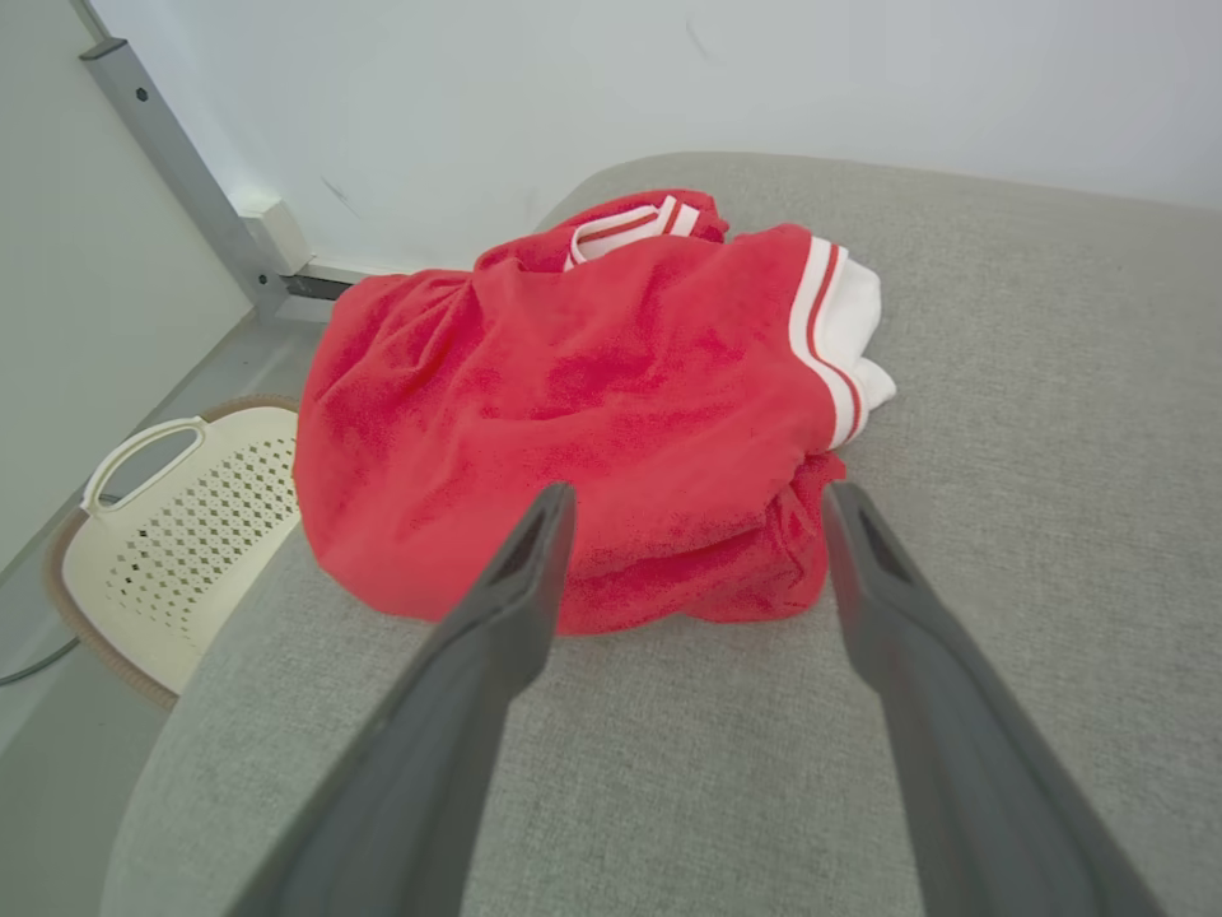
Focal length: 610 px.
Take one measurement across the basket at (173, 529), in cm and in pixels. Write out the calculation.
Actual span ≈ 25.1 cm
Opposite edges: (93, 648), (263, 396)
Span in pixels = sqrt((263 - 93)^2 + (648 - 396)^2) = 304 px
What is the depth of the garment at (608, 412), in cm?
22.7
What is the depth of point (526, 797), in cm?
17.2
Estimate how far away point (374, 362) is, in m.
0.23
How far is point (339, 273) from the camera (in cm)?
78.9
